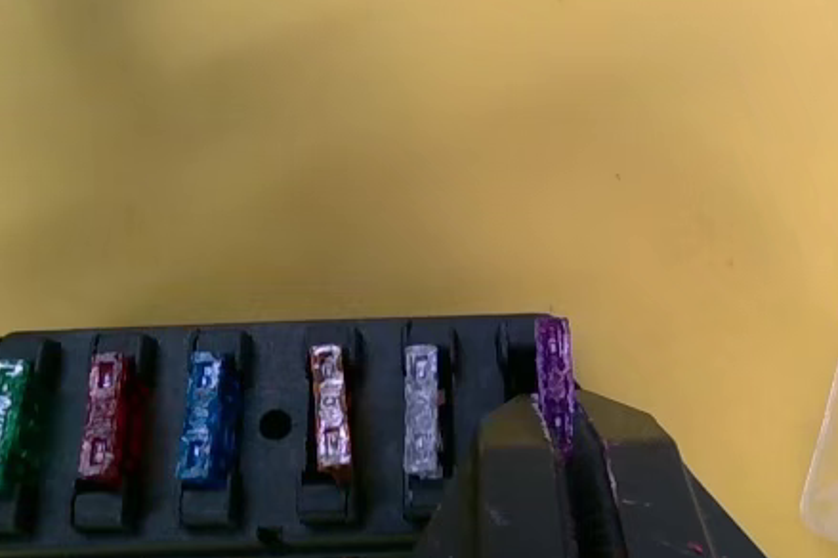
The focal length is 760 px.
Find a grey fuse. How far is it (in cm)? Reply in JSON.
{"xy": [422, 432], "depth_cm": 10.9}
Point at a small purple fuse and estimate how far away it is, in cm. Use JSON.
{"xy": [554, 356], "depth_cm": 10.8}
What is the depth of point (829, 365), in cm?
15.0
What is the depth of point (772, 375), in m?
0.149
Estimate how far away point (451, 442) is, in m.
0.111
